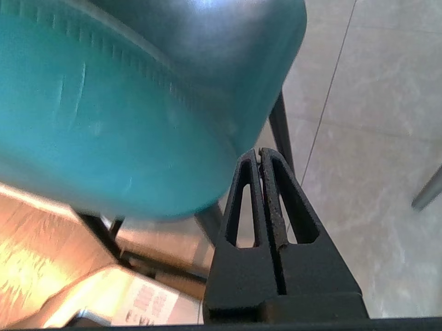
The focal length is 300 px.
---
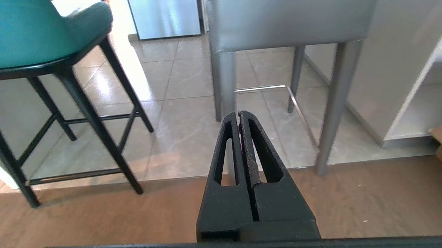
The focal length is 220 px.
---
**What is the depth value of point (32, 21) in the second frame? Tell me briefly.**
I'd estimate 46.1 centimetres.

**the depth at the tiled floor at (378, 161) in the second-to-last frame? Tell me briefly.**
I'd estimate 92.3 centimetres.

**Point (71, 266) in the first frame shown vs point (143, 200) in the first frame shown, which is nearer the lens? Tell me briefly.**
Point (143, 200) in the first frame shown is closer to the camera.

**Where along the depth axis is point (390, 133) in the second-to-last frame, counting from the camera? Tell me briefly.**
Estimated at 97.1 centimetres.

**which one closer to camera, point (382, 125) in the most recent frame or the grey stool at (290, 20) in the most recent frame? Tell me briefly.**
That would be the grey stool at (290, 20) in the most recent frame.

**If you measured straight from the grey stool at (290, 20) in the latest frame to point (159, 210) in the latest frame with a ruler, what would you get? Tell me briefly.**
That's roughly 75.1 centimetres.

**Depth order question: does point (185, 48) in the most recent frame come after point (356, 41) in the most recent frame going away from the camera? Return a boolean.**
true

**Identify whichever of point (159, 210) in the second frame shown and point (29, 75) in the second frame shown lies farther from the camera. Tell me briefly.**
That's point (159, 210) in the second frame shown.

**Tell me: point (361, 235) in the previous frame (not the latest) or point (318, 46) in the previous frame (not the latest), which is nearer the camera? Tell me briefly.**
Point (361, 235) in the previous frame (not the latest), by the look of it.

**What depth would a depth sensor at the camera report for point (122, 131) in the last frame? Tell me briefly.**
It's 118.2 centimetres away.

